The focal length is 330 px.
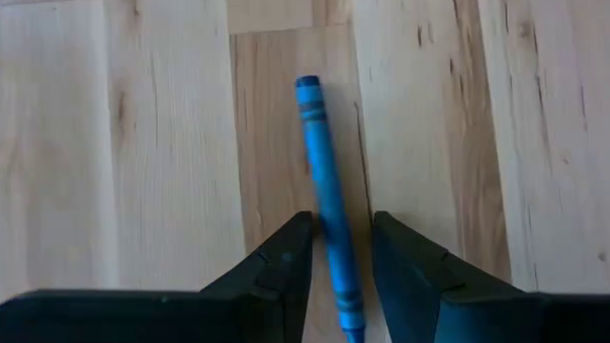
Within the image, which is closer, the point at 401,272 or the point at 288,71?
the point at 401,272

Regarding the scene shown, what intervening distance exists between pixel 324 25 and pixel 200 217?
68mm

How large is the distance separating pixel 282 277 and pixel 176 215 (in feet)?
0.17

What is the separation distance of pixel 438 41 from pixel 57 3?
117 millimetres

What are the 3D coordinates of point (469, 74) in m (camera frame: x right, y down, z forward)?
(0.049, -0.029, 0.096)

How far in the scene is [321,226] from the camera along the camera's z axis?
9.6 centimetres

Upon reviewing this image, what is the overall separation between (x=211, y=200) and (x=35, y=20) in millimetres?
78

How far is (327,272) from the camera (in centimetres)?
9.7

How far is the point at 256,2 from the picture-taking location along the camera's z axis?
0.10 metres

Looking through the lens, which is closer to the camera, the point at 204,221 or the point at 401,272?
the point at 401,272

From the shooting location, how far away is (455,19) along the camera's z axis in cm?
9.6

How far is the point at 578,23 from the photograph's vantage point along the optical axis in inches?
3.72

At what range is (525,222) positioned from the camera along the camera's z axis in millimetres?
94

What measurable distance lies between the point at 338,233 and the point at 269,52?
0.06 meters

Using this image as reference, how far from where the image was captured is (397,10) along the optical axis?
0.10 meters

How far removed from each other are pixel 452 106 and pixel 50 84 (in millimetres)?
123

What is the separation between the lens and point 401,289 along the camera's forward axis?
0.08 metres

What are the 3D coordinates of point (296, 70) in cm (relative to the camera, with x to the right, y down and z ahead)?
(-0.2, -3.0, 9.8)

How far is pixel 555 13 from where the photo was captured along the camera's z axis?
0.311ft

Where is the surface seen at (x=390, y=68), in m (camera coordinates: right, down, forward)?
(0.026, -0.031, 0.097)
